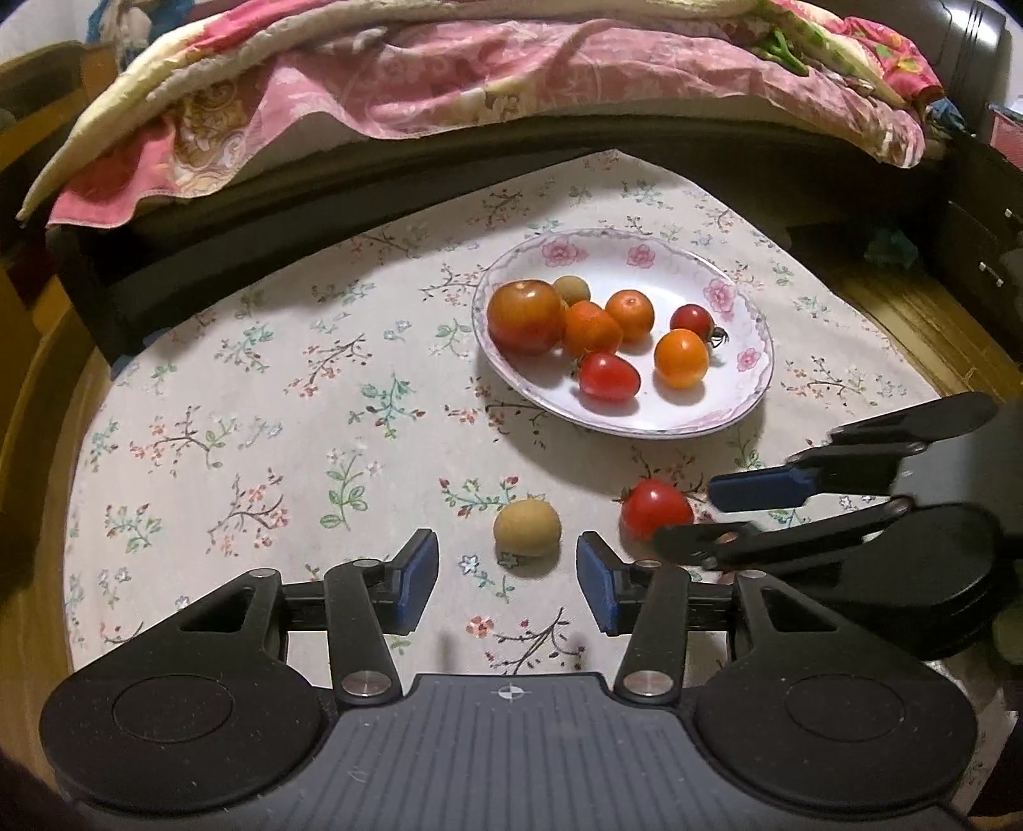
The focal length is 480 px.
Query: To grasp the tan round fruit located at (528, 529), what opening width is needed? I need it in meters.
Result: 0.030 m.
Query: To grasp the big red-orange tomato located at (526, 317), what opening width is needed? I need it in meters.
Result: 0.042 m.
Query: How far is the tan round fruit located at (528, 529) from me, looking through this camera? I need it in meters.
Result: 0.205 m.
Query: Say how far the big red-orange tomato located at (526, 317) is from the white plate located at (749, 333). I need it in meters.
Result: 0.147 m.
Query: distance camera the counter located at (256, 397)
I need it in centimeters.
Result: 27.0 cm.
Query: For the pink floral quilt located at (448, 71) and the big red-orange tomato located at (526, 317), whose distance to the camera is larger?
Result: The pink floral quilt.
